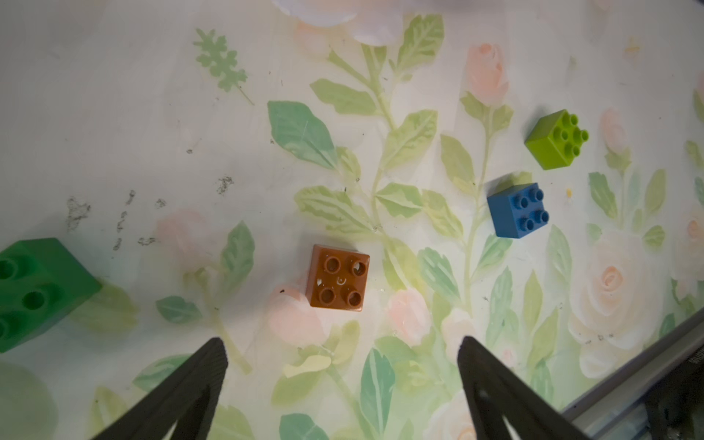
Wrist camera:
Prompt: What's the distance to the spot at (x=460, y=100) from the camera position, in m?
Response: I'd estimate 0.194 m.

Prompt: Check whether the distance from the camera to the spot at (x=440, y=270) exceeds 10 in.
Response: No

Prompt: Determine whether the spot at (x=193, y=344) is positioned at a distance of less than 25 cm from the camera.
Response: Yes

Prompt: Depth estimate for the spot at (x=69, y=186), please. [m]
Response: I'd say 0.124 m.

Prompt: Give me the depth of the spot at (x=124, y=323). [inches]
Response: It's about 5.1 in away.

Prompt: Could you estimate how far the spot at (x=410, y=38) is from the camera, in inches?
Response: Approximately 7.2 in.

